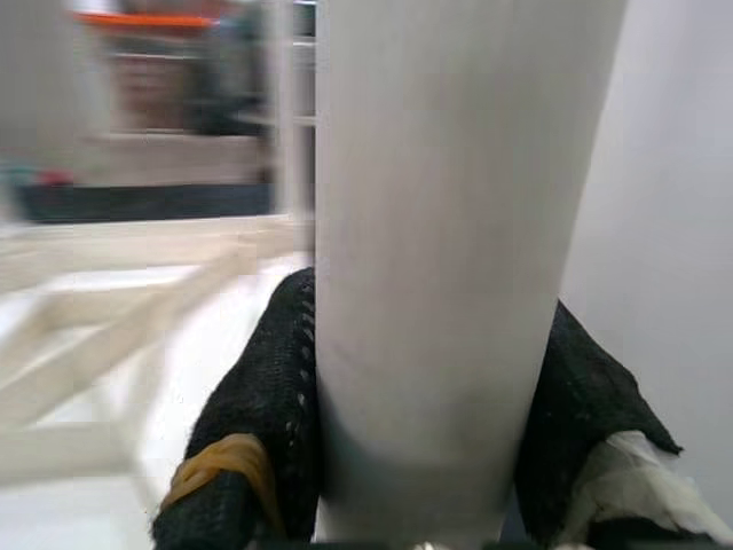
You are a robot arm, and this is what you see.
Say the depth of the surface at column 78, row 390. Roughly is fine. Answer: around 30 centimetres
Quick one: the surface at column 401, row 311 or the surface at column 149, row 423, which is farther out from the camera? Answer: the surface at column 149, row 423
So how far away from us is the surface at column 515, row 463 in this picture? Roughly is fine. Answer: around 7 centimetres
Distance from camera to the surface at column 449, row 182: does it exceed 2 centimetres? Answer: yes
For this image, determine the depth of the surface at column 549, row 523. Roughly is fine. Answer: around 6 centimetres
Give me the depth of the surface at column 119, row 370. Roughly is fine. Answer: around 32 centimetres
